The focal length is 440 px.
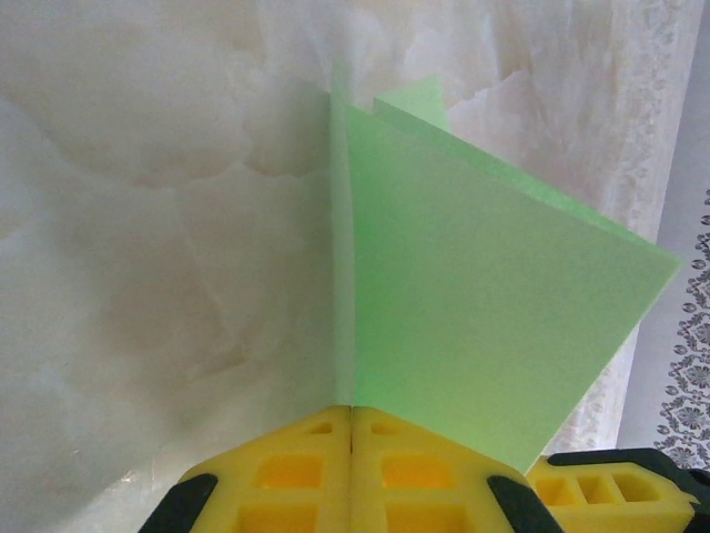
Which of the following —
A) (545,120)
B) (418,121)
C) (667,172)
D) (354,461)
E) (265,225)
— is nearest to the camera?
(354,461)

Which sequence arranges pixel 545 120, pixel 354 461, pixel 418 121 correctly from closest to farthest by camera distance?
pixel 354 461, pixel 418 121, pixel 545 120

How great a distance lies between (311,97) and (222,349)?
62 millimetres

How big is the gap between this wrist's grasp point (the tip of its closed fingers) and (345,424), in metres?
0.014

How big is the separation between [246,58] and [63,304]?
59mm

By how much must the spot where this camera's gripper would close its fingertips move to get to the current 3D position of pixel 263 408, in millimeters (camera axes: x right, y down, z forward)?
(-22, 0, 15)

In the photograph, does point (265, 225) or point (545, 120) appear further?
point (545, 120)

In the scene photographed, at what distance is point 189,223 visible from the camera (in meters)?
0.086

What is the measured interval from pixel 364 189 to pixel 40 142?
0.071m

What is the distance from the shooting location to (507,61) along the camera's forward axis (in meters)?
0.173

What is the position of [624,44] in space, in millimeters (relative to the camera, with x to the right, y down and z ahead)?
(186, -151, 290)

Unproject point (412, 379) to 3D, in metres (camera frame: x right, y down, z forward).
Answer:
(0.018, 0.030, 0.119)

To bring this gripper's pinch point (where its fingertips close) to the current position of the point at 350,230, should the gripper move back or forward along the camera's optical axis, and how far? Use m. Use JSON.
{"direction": "forward", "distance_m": 0.026}

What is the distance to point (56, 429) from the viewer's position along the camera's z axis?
75 millimetres

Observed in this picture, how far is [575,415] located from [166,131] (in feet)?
1.316

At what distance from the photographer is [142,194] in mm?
79

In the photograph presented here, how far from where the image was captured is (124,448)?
0.084 m

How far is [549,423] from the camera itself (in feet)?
0.358

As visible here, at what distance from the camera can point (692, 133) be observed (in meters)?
0.573

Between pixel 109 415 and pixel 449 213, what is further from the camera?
pixel 449 213

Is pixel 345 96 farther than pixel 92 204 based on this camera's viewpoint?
Yes

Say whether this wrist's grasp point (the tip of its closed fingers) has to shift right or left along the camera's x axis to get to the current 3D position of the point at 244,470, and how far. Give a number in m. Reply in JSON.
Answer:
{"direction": "left", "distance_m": 0.016}

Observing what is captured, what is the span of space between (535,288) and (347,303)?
50 millimetres

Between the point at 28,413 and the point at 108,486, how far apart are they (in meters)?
0.023

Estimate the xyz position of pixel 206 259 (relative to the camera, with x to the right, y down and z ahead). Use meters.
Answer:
(-0.029, -0.002, 0.091)

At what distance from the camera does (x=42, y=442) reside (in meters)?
0.073

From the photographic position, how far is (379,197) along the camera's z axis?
4.42 inches
